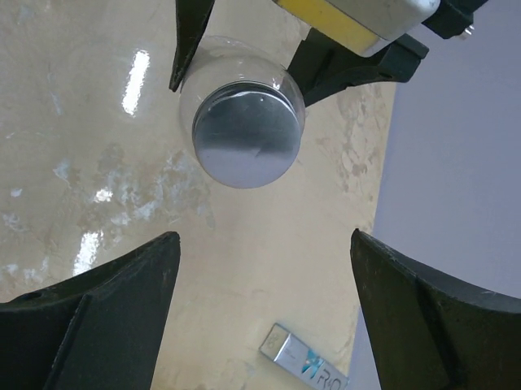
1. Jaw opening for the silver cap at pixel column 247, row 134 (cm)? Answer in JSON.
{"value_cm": 5.2}
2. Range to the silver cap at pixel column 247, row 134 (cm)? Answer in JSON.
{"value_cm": 15.5}
